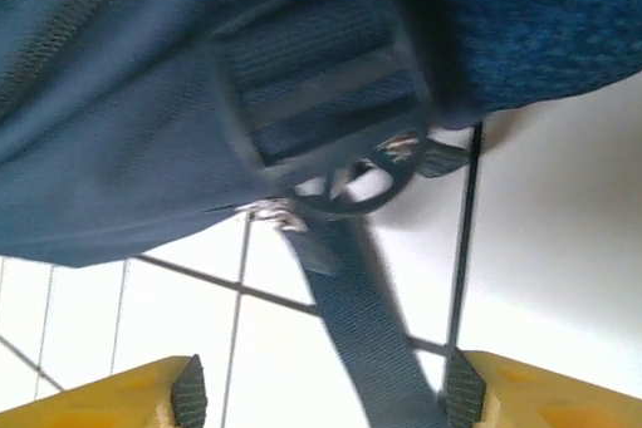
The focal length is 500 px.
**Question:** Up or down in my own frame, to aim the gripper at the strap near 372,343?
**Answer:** Shift down.

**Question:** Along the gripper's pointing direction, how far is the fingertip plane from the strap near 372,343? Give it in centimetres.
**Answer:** 6.1 centimeters along the approach axis.

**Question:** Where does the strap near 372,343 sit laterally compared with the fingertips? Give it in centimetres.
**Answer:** From here, 1.7 centimeters to the right.

